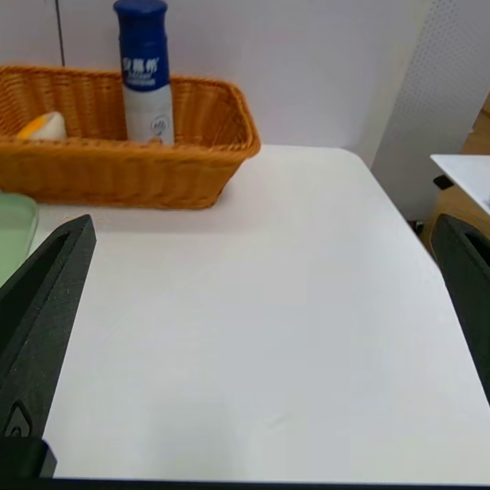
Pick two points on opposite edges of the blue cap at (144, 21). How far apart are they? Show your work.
True size ≈ 3.9 cm
Endpoints: (119, 21), (163, 21)
Size in pixels = 163 − 119 = 44 px
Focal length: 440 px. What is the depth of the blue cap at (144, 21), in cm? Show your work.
Distance from the camera = focal length × true size ÷ size in pixels = 440 × 3.9 ÷ 44 = 39.0 cm
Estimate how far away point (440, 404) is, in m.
0.33
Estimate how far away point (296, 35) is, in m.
0.53
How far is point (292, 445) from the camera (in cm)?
29.1
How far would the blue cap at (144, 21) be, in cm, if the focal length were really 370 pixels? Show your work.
Distance from the camera = focal length × true size ÷ size in pixels = 370 × 3.9 ÷ 44 = 32.8 cm
